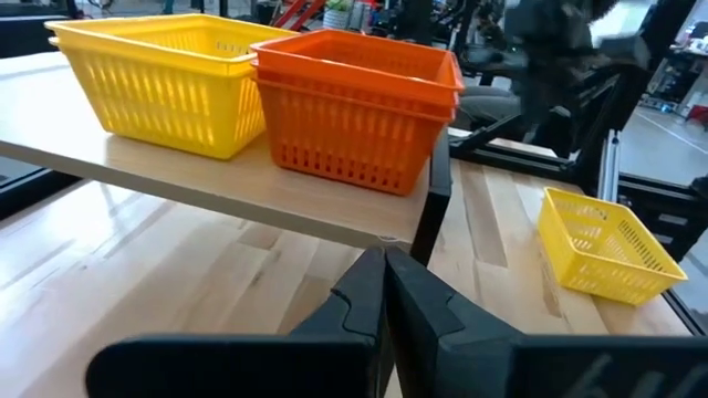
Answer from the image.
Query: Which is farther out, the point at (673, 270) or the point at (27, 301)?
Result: The point at (673, 270)
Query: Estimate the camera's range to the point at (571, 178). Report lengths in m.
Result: 0.673 m
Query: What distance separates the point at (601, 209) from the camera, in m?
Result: 0.490 m
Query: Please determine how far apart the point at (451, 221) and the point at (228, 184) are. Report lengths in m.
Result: 0.356 m
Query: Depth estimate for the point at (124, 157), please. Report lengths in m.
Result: 0.220 m
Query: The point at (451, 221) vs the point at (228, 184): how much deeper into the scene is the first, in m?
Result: 0.286 m
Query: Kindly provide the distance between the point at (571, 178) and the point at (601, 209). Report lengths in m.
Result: 0.202 m
